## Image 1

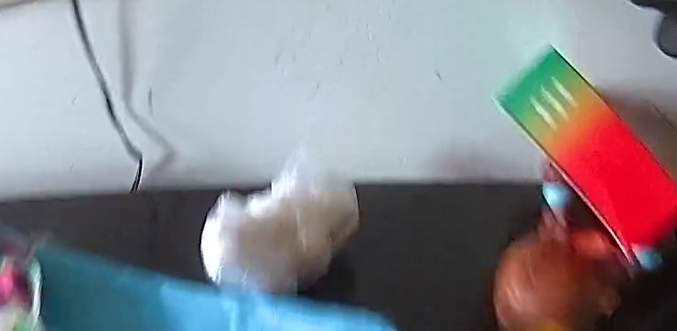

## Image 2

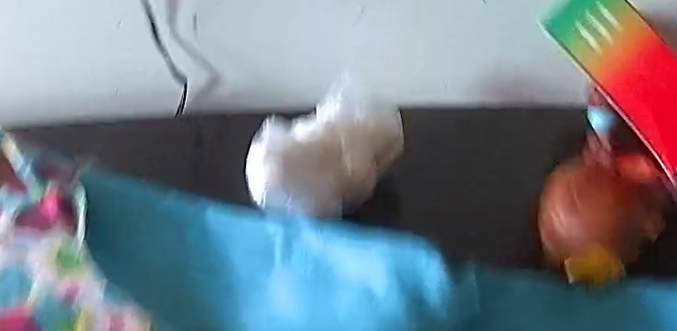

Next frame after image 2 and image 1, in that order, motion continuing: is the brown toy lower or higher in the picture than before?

lower

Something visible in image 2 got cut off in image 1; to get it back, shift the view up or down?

down

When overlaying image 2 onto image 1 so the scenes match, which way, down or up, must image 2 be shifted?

down

